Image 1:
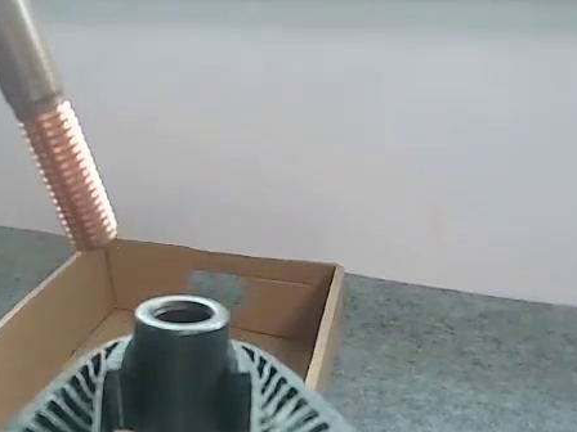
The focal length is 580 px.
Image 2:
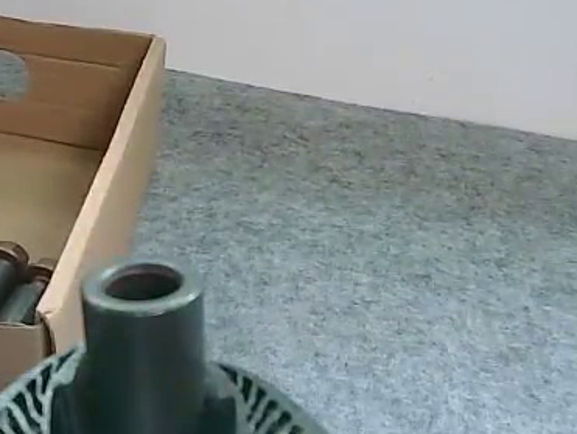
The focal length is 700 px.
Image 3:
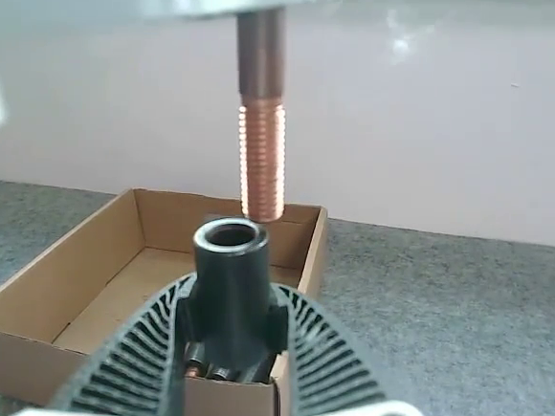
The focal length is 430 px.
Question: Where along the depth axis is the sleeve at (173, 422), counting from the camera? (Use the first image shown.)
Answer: 10.8 cm

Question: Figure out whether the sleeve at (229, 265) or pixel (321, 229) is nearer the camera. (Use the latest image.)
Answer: the sleeve at (229, 265)

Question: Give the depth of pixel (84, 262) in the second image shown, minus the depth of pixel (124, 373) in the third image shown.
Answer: 12.7 cm

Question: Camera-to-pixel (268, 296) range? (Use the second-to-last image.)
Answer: 29.9 cm

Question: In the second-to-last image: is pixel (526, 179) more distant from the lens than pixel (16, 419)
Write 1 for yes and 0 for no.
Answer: 1

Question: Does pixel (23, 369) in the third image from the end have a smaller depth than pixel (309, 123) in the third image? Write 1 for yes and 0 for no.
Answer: 1

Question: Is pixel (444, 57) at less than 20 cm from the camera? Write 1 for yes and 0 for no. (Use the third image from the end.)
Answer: 0

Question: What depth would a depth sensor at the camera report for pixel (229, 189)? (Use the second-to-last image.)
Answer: 35.9 cm

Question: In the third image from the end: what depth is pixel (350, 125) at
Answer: 46.5 cm

